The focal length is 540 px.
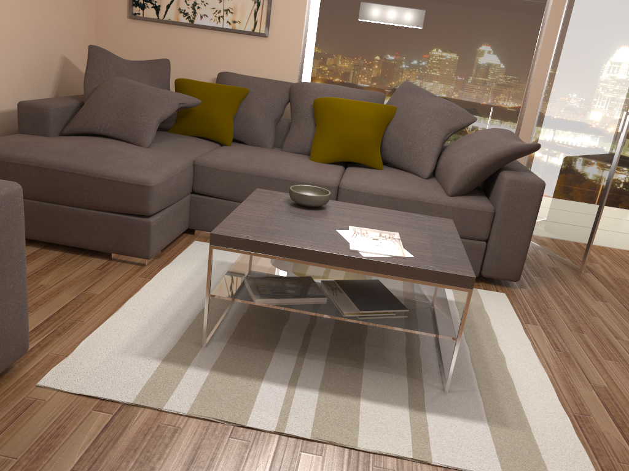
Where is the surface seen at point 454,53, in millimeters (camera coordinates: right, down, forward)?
(1188, -1549, 4632)

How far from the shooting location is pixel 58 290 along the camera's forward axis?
2817 millimetres

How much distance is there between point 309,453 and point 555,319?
6.67 feet

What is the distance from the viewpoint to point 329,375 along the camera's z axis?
2.39 meters

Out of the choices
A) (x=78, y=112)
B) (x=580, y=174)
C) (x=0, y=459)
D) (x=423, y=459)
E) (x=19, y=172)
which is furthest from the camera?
(x=580, y=174)

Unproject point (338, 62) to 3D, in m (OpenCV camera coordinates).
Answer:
(0.21, -1.52, 4.78)

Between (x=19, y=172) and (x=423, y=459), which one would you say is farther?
(x=19, y=172)

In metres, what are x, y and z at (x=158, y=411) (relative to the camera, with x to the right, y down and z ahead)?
(-0.58, 0.66, 2.02)

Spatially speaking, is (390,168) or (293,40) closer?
(390,168)

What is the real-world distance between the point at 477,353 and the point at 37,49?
385 cm

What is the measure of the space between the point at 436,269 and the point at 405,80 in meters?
2.95

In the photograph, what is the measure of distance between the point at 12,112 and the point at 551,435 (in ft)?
13.2

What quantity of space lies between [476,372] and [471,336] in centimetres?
37

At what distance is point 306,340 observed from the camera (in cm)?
265

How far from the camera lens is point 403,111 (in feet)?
13.5

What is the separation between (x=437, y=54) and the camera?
15.3 ft

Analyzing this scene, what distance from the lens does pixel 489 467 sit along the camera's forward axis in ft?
6.41

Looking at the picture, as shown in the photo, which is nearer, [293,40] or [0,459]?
[0,459]

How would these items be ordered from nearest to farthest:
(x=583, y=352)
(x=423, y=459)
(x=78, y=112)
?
(x=423, y=459)
(x=583, y=352)
(x=78, y=112)

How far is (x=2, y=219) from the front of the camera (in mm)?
1866

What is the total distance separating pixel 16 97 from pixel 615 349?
4.32 m

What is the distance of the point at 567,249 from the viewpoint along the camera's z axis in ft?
14.2

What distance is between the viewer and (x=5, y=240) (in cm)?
190
